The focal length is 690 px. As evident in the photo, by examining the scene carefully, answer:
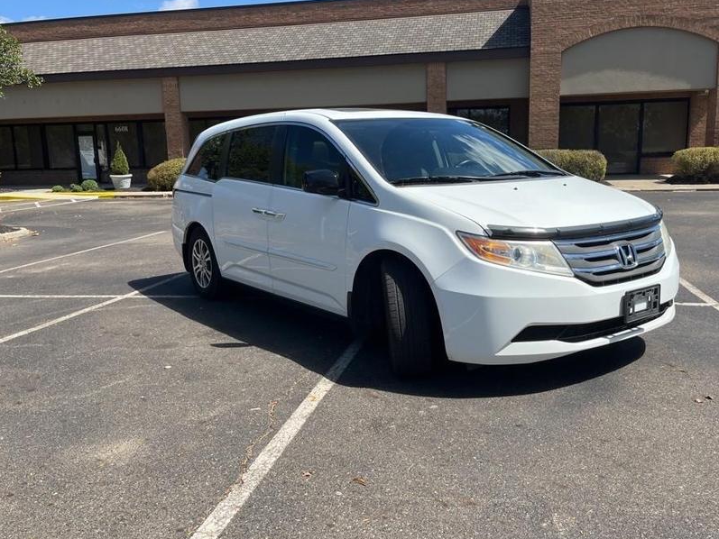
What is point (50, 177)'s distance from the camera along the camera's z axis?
2978cm

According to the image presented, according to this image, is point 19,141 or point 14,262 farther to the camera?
point 19,141

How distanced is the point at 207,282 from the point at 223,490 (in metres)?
3.98

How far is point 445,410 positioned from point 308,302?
1.73 meters

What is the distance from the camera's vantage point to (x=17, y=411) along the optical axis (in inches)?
169

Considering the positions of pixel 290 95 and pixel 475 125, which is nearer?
pixel 475 125

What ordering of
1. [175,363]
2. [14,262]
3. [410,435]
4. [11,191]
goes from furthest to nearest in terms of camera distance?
[11,191]
[14,262]
[175,363]
[410,435]

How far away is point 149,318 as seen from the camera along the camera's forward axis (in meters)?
6.42

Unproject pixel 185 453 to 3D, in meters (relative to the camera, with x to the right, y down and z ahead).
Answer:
(-0.91, 0.97, 3.61)

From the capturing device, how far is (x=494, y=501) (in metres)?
3.03

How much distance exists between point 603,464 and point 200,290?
4.80 meters

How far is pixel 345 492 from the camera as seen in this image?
10.3 ft

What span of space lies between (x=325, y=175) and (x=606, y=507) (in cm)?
282

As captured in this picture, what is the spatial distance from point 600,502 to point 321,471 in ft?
4.24

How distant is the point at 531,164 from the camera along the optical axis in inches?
216

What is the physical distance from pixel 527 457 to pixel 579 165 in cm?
1935

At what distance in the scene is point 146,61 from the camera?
2694cm

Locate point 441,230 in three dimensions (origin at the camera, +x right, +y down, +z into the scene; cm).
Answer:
(50, -24, 412)

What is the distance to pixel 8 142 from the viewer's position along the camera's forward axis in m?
30.0

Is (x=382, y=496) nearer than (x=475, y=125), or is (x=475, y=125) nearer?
(x=382, y=496)

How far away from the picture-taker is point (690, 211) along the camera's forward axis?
13772 millimetres

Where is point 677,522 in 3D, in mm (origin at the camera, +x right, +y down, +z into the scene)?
(1313, 1046, 2814)

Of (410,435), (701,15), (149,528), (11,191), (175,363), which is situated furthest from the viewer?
(11,191)
